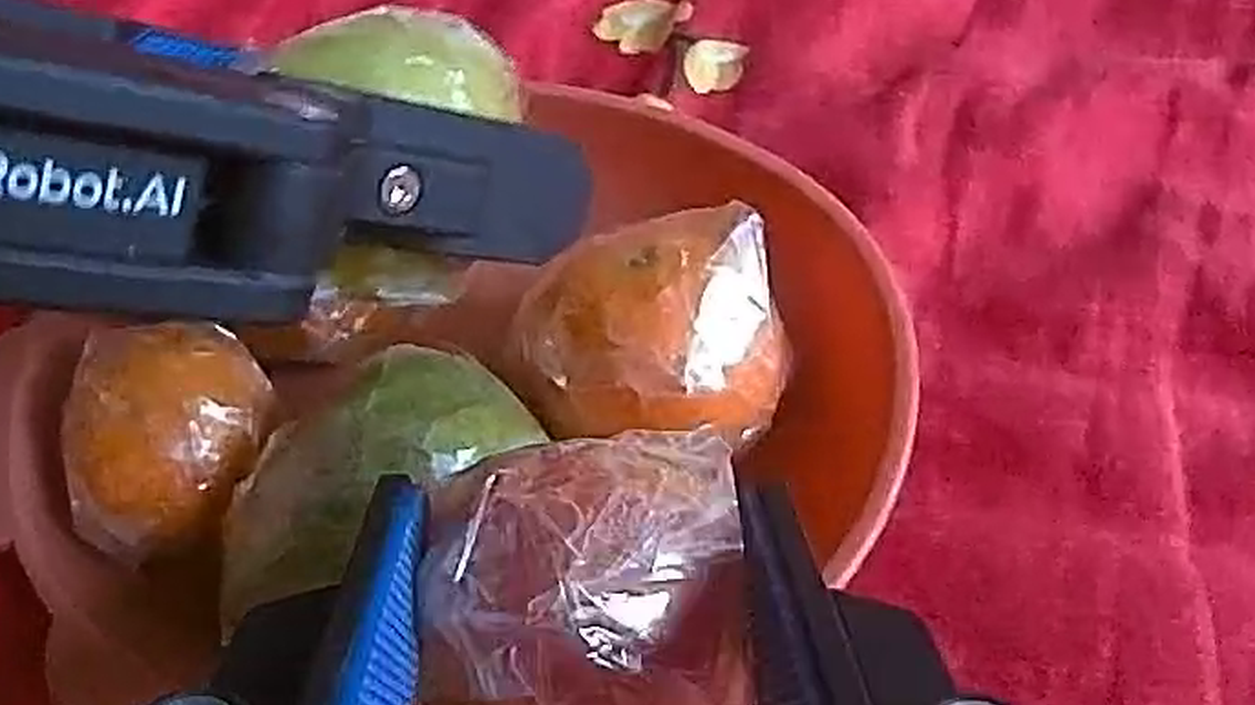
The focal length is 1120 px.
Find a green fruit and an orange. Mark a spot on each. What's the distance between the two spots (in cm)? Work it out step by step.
Green fruit: pixel (415, 413), depth: about 14.6 cm
Orange: pixel (649, 329), depth: about 15.4 cm
Offset in the image plane: about 3.3 cm
Depth offset = 15.4 - 14.6 = 0.8 cm
Straight-line distance = sqrt(offset in the image plane^2 + depth offset^2) = sqrt(3.3^2 + 0.8^2) = 3.4 cm
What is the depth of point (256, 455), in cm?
16.2
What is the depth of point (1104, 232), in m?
0.184
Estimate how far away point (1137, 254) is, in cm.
17.7
